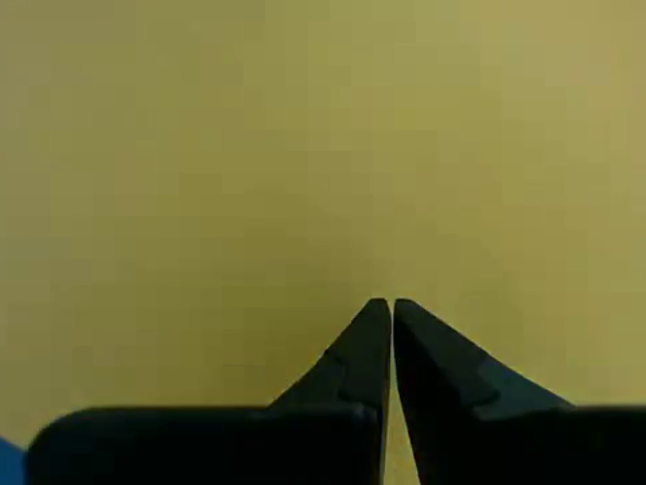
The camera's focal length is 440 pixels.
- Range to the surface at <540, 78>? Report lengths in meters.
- 0.146 meters
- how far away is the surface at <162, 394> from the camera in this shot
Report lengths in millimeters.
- 105 millimeters
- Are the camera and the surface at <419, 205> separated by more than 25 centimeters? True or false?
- False
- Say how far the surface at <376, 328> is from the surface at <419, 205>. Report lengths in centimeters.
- 5.3 centimeters
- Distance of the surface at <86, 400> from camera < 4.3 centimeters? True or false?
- False
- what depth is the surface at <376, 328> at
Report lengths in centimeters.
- 8.4 centimeters
